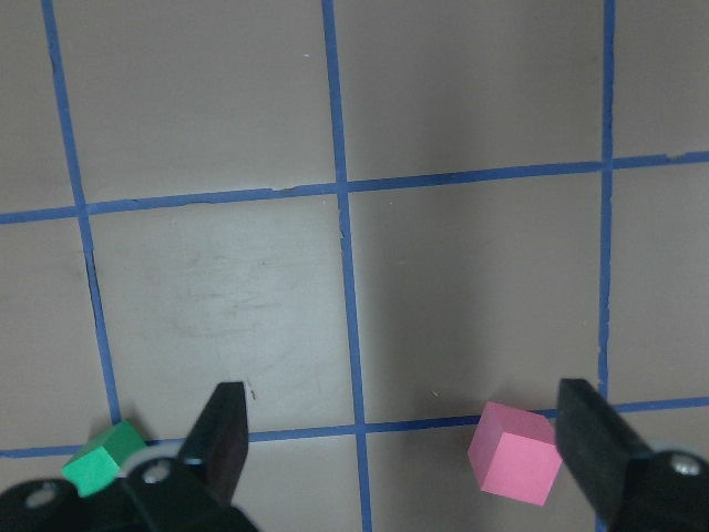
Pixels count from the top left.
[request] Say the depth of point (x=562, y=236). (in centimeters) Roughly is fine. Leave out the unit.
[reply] 48
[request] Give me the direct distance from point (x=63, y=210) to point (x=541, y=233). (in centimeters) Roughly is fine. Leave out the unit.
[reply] 44
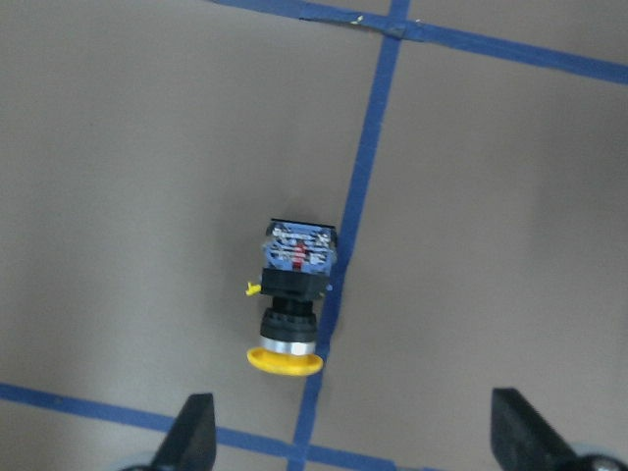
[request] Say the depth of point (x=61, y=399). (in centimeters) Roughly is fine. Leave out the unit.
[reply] 26
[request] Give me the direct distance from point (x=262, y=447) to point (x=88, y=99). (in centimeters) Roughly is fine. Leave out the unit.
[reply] 21
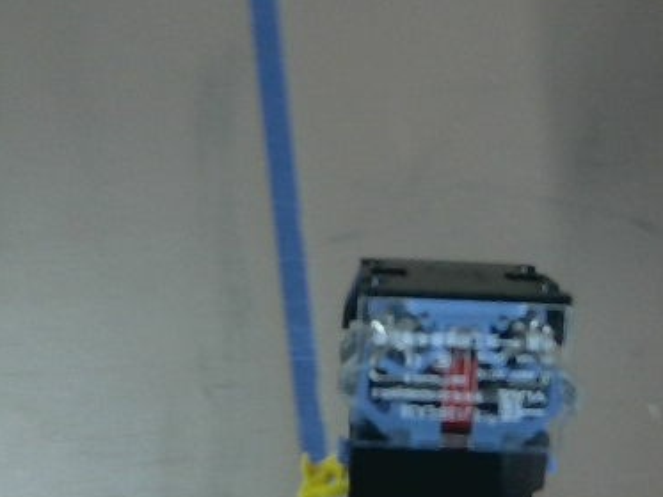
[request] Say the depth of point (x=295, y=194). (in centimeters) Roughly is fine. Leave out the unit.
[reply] 30
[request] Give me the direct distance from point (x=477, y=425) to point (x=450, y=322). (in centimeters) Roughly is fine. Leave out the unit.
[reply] 2
